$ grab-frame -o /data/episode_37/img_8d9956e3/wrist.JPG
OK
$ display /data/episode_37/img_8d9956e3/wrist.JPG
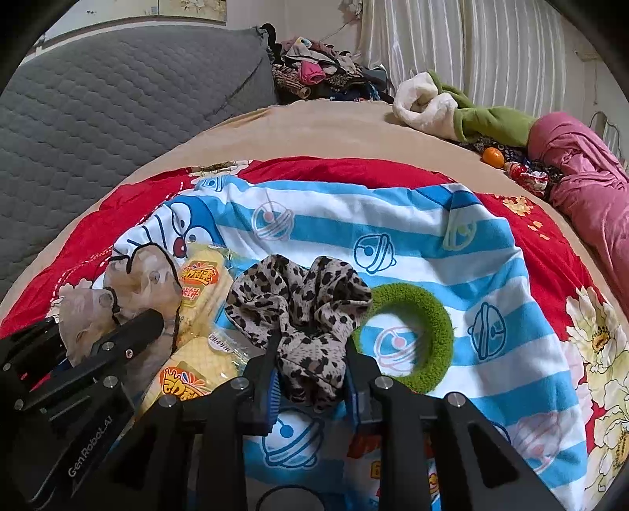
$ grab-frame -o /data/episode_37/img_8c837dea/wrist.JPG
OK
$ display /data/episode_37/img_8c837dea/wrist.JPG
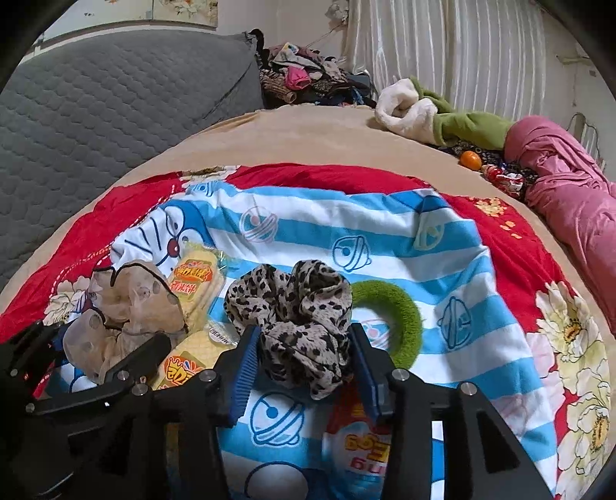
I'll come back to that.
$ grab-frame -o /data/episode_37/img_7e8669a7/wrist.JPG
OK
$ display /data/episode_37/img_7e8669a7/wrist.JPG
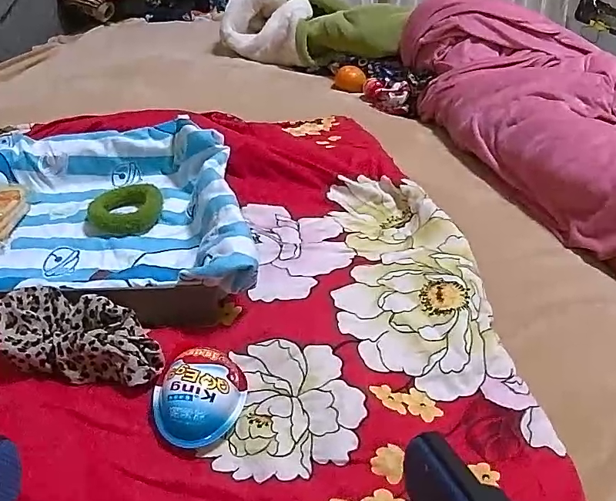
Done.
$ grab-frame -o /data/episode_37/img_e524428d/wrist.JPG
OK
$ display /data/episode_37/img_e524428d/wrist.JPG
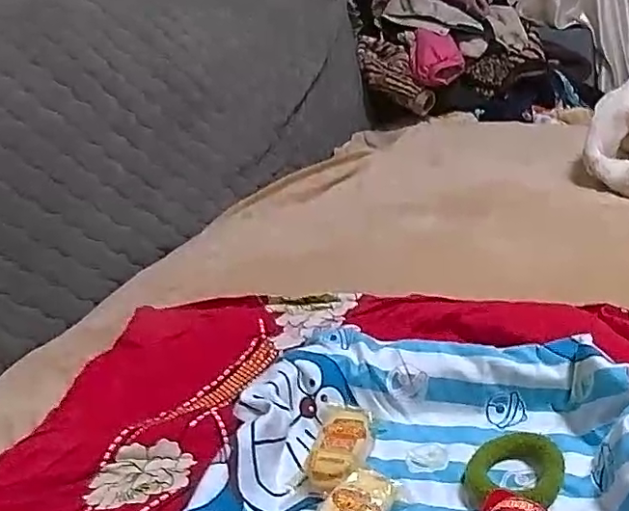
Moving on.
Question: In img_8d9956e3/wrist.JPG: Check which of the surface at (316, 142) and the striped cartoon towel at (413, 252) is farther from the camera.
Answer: the surface at (316, 142)

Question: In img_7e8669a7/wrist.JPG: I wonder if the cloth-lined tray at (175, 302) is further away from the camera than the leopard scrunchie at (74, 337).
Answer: yes

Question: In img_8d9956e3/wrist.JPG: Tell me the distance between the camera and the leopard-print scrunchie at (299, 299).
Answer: about 122 mm

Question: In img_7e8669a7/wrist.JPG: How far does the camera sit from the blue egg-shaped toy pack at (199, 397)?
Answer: about 244 mm

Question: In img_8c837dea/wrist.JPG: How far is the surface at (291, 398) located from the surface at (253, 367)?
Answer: about 48 mm

